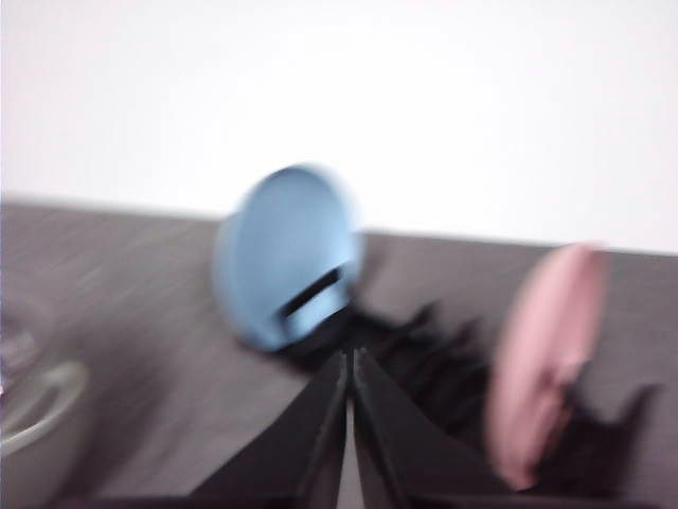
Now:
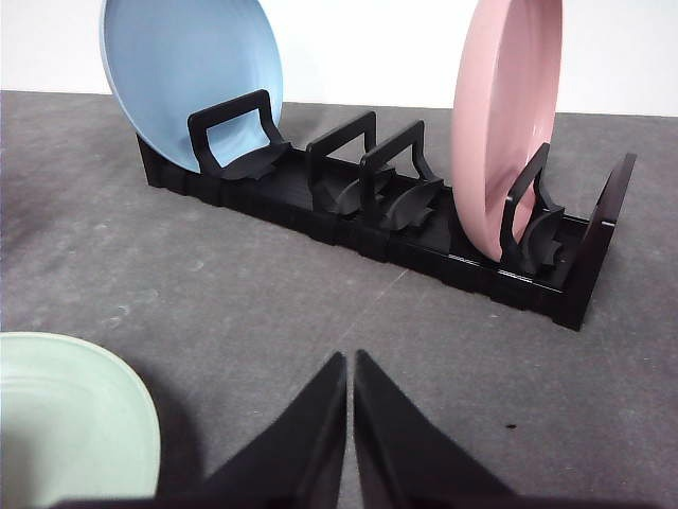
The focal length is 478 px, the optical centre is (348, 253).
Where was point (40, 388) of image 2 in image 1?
out of view
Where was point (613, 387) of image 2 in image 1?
out of view
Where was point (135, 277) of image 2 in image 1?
hidden
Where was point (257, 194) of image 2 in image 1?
hidden
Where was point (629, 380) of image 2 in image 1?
out of view
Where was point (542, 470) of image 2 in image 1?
out of view
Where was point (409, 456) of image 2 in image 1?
on the gripper
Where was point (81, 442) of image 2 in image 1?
out of view
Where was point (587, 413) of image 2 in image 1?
out of view
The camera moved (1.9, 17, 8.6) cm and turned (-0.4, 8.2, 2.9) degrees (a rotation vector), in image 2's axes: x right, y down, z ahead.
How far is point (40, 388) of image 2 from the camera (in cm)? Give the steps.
In image 1: out of view, so can't triangulate
Depth ≈ 25.2 cm
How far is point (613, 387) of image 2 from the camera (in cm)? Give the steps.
In image 1: out of view, so can't triangulate
Depth ≈ 26.9 cm
